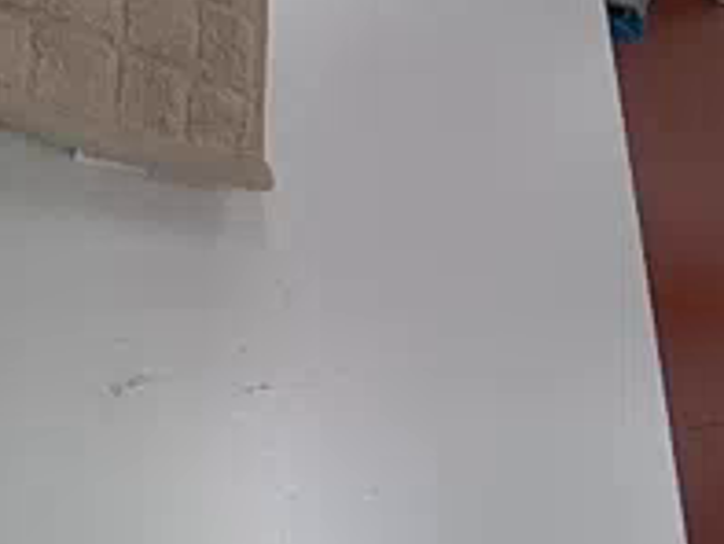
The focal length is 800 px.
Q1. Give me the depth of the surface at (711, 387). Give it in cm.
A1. ~233.5 centimetres

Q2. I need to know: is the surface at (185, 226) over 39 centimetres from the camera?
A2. no

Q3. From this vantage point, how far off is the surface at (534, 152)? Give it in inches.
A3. ~16.6 inches

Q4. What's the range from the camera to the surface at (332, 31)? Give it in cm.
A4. ~33.3 centimetres

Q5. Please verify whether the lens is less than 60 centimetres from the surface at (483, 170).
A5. yes

